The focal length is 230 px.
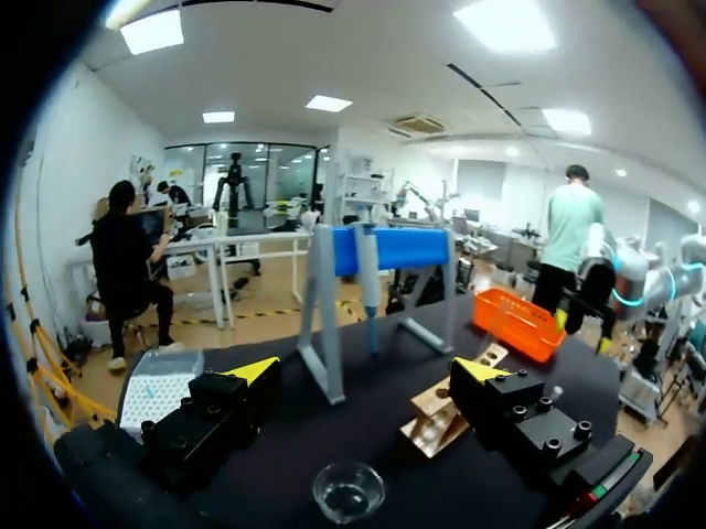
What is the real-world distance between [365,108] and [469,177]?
361.6 centimetres

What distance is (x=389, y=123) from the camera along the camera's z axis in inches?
151.85

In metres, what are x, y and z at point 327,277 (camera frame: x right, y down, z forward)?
(-0.050, 0.002, 0.312)

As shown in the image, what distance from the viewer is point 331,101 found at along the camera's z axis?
9.366 ft

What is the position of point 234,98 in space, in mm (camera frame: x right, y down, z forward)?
(-2043, -2788, 2444)

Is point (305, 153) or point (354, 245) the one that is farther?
point (305, 153)

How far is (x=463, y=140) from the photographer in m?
3.671

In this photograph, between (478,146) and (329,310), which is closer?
(329,310)

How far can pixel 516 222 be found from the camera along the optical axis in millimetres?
4493

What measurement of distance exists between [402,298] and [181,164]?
575.1cm

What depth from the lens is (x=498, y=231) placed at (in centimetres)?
467.5

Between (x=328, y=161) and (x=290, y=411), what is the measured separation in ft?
18.165

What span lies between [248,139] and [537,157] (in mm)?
6288

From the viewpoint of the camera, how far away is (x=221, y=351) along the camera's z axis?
0.411 m

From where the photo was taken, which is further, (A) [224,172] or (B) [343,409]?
(A) [224,172]

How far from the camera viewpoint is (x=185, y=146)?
360.9 cm

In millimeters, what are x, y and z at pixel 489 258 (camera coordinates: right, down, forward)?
(2985, -422, 5056)

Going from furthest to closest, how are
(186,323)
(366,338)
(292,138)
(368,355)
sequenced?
(292,138), (186,323), (366,338), (368,355)

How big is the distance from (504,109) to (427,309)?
10.507 ft

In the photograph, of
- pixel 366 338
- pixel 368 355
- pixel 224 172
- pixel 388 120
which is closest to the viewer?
pixel 368 355

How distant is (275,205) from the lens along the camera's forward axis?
1863 millimetres

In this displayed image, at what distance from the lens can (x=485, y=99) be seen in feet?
6.702

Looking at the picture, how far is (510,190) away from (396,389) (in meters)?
5.794
